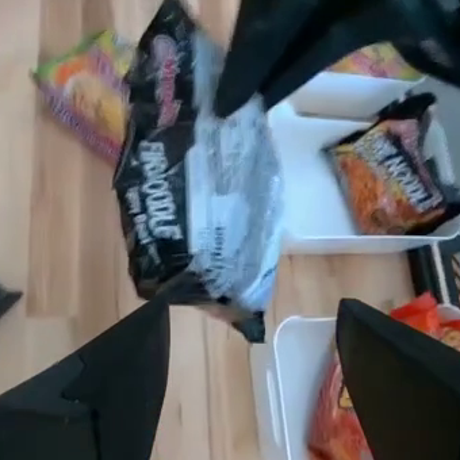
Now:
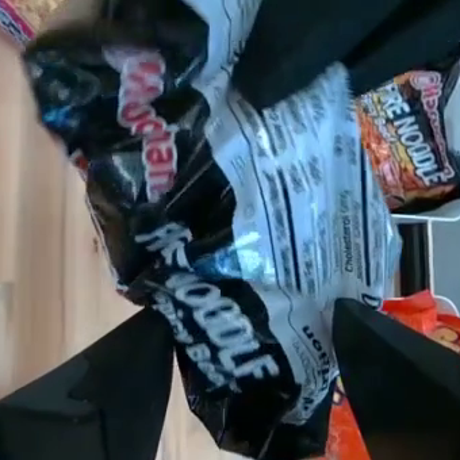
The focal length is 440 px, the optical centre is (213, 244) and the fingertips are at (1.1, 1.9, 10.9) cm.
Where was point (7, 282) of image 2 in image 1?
[72, 317]
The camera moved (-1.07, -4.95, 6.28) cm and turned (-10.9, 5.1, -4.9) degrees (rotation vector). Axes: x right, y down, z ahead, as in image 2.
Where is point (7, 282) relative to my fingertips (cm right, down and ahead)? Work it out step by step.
Match in image 1: (72, 317)
Lens distortion: small
With the camera's turn undone = (72, 317) rotated by (10.9, -5.1, 4.9) degrees = (27, 219)
Disparity in y = 219 − 282 = -63 px
Pixels from centre = 219 − 244 = -25 px
Depth = (focal length × move down − pixels from centre × move ahead) ÷ disparity = (440 × (-4.95) − (-25) × 6.28) ÷ (-63) = (-2178 − (-157)) ÷ (-63) = -2021 ÷ (-63) = 32.1 cm
Right of the camera ≈ -15.2 cm
Down from the camera ≈ 2.8 cm
Offset = (right, down, depth) − fingertips = (-15.2, 2.8, 32.1) − (1.1, 1.9, 10.9) = (-16.3, 0.9, 21.2) cm
If I closed now, would that point be between the fingertips? no
